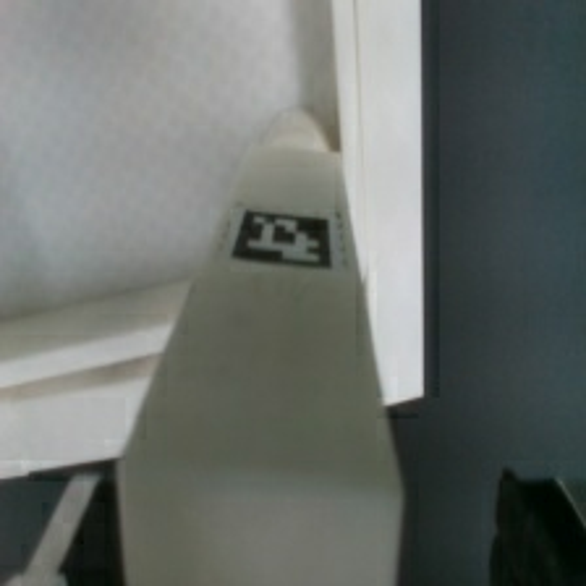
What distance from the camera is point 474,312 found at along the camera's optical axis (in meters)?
0.19

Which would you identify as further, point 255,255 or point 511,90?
point 511,90

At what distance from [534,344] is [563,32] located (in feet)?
0.26

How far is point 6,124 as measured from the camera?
6.85 inches

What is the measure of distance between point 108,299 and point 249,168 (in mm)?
98

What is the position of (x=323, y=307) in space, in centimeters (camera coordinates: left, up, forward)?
(-0.5, -0.2, 7.6)

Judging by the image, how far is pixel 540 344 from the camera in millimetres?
195

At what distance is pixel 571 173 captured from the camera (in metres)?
0.18

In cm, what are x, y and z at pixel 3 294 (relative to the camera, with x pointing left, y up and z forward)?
(13.6, -0.2, 19.2)

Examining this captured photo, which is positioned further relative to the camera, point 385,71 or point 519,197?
point 519,197

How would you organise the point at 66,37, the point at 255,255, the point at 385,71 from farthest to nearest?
the point at 66,37
the point at 385,71
the point at 255,255

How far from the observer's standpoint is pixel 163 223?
7.21 inches

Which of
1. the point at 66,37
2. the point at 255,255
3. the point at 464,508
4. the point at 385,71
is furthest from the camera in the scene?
the point at 464,508

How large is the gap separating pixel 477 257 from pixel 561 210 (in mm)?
36

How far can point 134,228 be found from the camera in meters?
0.18

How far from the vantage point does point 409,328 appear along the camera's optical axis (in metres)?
0.16

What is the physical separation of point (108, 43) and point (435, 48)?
13.0 centimetres

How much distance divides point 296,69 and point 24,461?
151 millimetres

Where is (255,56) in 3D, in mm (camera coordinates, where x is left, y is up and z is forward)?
(17, 53, 166)

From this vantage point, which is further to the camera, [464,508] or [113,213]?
[464,508]

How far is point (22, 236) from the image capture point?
185 millimetres

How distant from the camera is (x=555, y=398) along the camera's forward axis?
201mm
